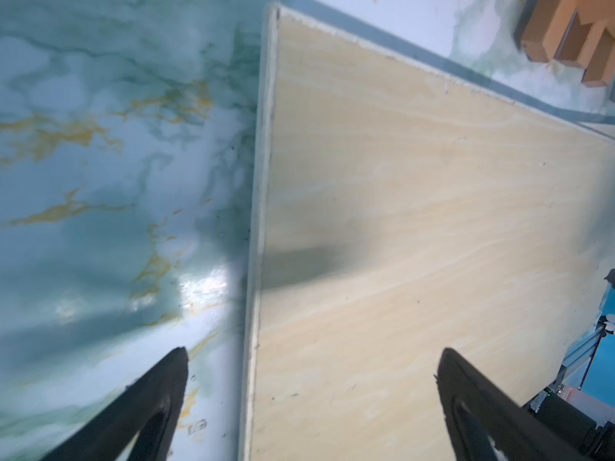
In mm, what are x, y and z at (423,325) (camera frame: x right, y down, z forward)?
(76, 57, 172)

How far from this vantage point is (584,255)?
297 mm

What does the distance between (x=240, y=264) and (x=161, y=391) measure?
51 mm

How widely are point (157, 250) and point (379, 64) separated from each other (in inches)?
4.47

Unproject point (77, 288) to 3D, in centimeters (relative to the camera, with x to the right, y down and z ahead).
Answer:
(-8.2, 1.9, 9.4)

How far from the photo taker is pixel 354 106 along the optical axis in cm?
10.3

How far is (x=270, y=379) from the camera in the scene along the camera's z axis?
0.13 meters

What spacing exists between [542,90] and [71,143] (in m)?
0.28

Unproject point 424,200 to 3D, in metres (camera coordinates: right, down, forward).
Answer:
(0.062, -0.015, 0.136)

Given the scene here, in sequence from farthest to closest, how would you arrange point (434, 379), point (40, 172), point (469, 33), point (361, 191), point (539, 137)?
point (434, 379) > point (539, 137) > point (469, 33) > point (361, 191) > point (40, 172)

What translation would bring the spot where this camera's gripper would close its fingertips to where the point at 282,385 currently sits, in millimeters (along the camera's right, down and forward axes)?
(-13, 28, 38)

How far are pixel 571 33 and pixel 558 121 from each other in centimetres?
6.2

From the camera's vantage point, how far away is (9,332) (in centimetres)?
8.9

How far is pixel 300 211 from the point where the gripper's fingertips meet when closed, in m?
0.06

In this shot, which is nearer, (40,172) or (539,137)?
(40,172)

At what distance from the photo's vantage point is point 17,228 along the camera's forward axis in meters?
0.08

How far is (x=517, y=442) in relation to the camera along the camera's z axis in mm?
63

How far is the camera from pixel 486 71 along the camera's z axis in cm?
15.4

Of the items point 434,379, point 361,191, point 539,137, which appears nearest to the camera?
point 361,191

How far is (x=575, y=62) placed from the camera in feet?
0.59

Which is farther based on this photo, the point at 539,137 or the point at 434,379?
the point at 434,379

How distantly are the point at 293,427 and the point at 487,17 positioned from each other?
0.24m

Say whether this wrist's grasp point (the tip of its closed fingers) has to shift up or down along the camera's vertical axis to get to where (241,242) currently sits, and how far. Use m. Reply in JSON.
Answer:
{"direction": "up", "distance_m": 0.041}

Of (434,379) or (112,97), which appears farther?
(434,379)

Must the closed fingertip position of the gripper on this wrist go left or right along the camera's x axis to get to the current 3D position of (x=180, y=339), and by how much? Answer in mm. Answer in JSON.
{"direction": "left", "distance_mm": 57}

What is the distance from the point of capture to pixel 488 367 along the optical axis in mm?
254

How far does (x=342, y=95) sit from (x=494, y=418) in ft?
0.35
